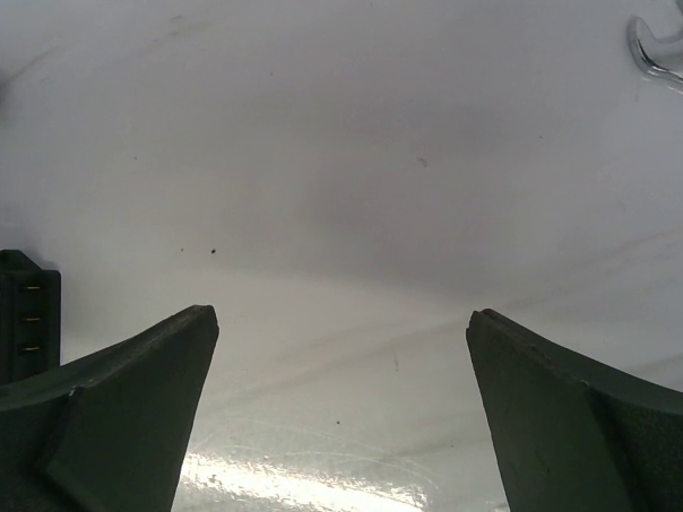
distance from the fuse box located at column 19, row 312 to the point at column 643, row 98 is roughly 306 millimetres
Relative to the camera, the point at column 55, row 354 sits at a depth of 228 millimetres.
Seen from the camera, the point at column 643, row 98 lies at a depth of 193 millimetres.
